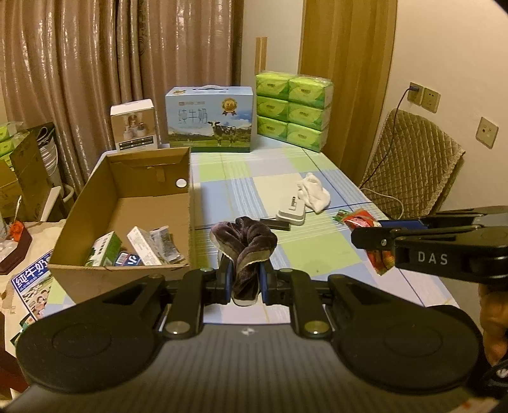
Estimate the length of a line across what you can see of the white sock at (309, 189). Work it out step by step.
True span ≈ 8.9 cm
Edge pixels: (301, 180), (325, 207)
Span in the image = √((325 − 301)² + (207 − 180)²) = 36 px
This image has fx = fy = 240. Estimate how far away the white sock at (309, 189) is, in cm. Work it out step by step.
Distance = focal length × true span ÷ span in the image = 240 × 8.9 ÷ 36 = 59.3 cm
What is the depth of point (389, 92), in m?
0.918
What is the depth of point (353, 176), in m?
1.215
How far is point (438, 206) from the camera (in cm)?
75.5
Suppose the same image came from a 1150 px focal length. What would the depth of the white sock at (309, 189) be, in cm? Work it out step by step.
Distance = focal length × true span ÷ span in the image = 1150 × 8.9 ÷ 36 = 284.3 cm
